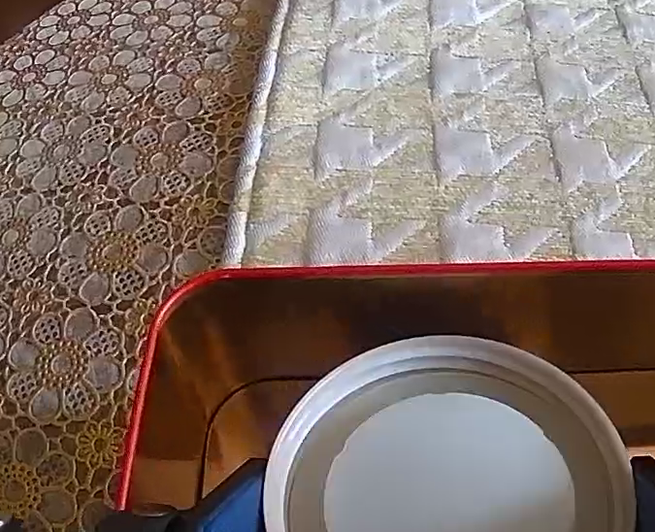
Along the camera's viewing axis, the surface at 433,253 is 23 centimetres out.
The distance separating the surface at 573,372 and the surface at 290,91 is roughly 16 centimetres.
Between the surface at 86,415 and the surface at 278,54, the distance is 17 centimetres.
Of the surface at 86,415 and the surface at 573,372, the one farther from the camera is the surface at 86,415.
The distance from the camera to the surface at 503,42 comes out to 29 centimetres.
Relative to the camera, the surface at 65,267 sits at a depth of 25 centimetres.
